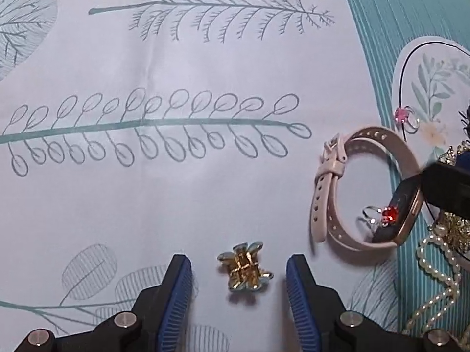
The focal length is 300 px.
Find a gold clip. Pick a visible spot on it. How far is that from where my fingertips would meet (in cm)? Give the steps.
Where the fingertips would meet: at (239, 259), depth ≈ 13.1 cm
Gold clip: at (245, 272), depth ≈ 13.1 cm
Forward = object depth − fingertip depth = 13.1 − 13.1 = 0.0 cm
Right of the fingertips ≈ 0.2 cm
Down from the fingertips ≈ 0.6 cm
Total distance = √(forward² + right² + down²) = √(0.0² + 0.2² + 0.6²) = 0.6 cm
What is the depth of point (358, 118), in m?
0.168
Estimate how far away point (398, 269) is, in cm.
15.2
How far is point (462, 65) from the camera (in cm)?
20.6
